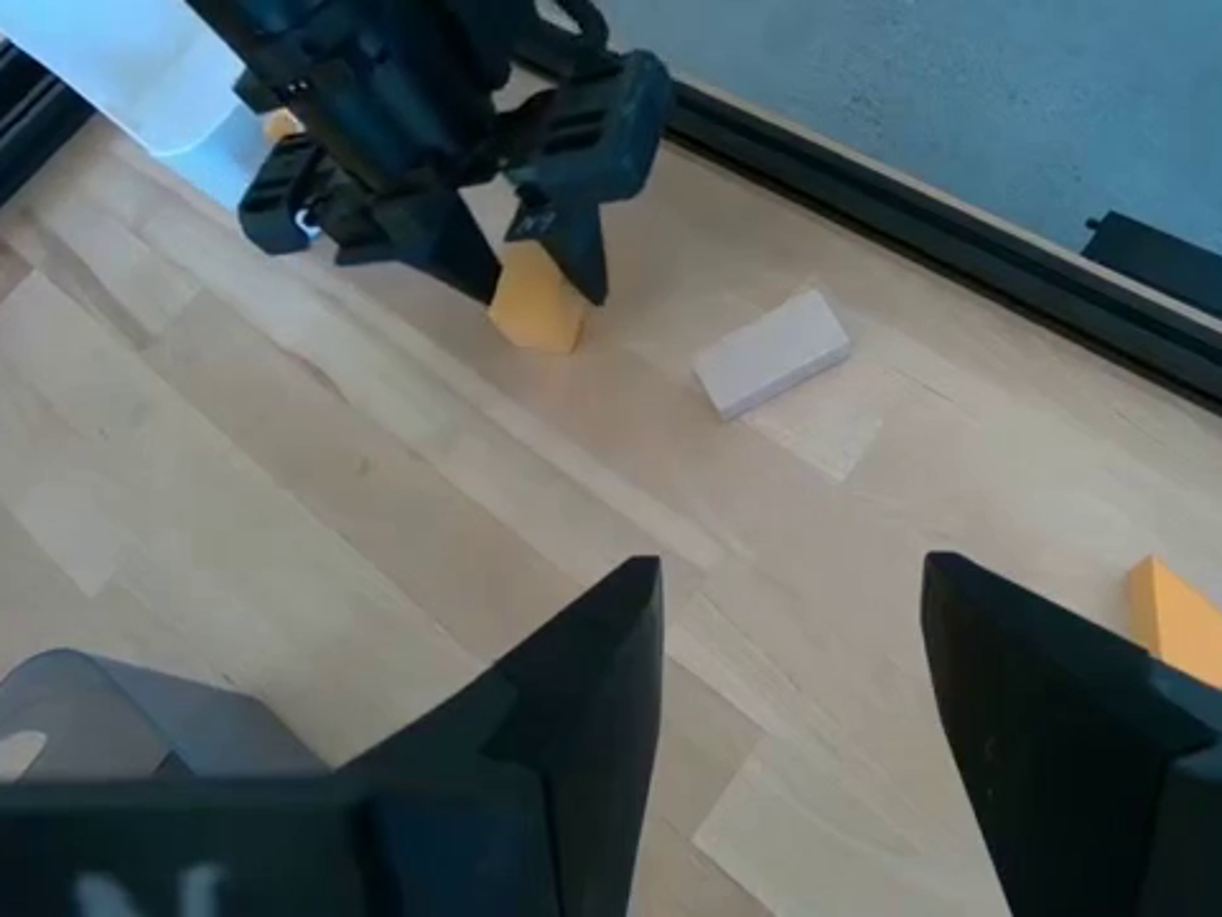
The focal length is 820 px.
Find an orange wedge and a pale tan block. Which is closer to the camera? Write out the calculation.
Orange wedge: at (1210, 632), depth ≈ 27.7 cm
Pale tan block: at (772, 355), depth ≈ 34.0 cm
Depths: 27.7 < 34.0
Closer: orange wedge
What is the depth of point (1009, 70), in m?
1.343
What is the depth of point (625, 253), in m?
0.385
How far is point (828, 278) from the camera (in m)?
0.360
